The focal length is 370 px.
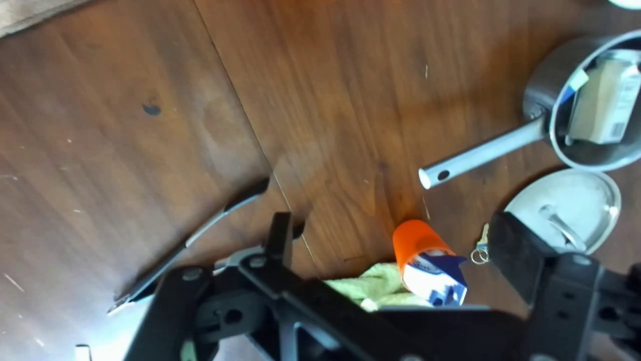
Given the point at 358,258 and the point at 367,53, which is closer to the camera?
the point at 367,53

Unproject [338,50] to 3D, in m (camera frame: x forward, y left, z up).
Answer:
(0.415, -0.018, 0.149)

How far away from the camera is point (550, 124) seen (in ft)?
1.276

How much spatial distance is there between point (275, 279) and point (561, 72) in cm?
42.9

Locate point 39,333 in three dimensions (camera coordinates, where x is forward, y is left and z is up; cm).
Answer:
(56.1, 43.2, -23.0)

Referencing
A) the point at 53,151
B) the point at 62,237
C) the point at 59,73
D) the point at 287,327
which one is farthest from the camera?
the point at 62,237

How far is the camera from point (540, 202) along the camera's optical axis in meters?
0.540

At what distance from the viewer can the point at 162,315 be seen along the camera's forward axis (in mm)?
91

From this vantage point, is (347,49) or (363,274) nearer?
(347,49)

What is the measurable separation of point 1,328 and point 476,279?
29.08 inches

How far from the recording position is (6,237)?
48.0 cm

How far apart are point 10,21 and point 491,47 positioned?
0.514 meters

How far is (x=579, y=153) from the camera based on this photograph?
1.456ft

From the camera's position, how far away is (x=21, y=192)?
0.453 m

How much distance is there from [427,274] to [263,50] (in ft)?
1.058

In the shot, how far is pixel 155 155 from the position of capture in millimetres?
449

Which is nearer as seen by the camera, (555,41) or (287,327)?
(287,327)

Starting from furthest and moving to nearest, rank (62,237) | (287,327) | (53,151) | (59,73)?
1. (62,237)
2. (53,151)
3. (59,73)
4. (287,327)

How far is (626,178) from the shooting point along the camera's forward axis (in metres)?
0.542

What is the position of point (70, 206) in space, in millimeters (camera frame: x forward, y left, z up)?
(469, 322, -31)

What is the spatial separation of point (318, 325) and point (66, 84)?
446mm

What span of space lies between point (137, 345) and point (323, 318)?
0.138ft

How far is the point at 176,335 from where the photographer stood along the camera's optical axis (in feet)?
0.277
